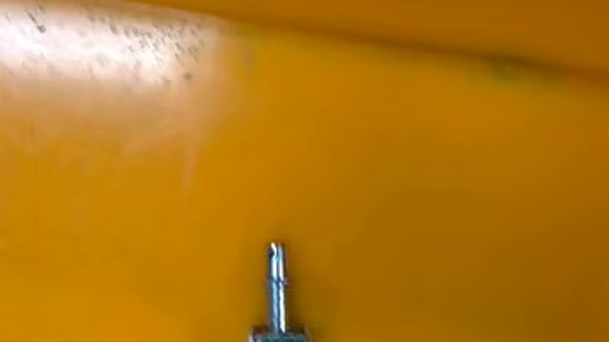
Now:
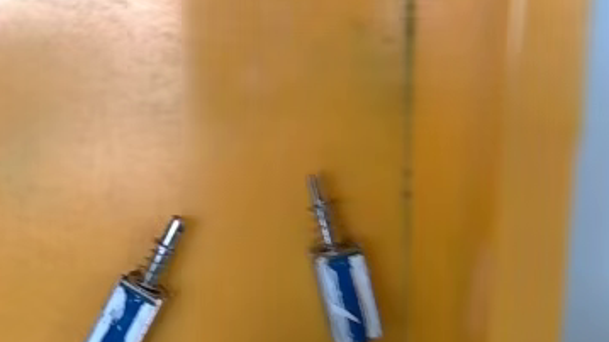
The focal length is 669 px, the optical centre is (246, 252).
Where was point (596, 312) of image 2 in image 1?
out of view
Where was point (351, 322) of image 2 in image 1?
out of view
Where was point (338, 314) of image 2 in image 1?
out of view
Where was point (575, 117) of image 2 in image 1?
out of view
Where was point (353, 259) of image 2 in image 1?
out of view
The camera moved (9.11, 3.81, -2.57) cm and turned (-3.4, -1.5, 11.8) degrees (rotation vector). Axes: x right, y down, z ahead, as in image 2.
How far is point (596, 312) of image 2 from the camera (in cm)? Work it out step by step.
Match in image 1: out of view, so can't triangulate
Depth ≈ 21.8 cm
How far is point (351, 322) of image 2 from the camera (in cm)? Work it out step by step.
Match in image 1: out of view, so can't triangulate
Depth ≈ 20.2 cm
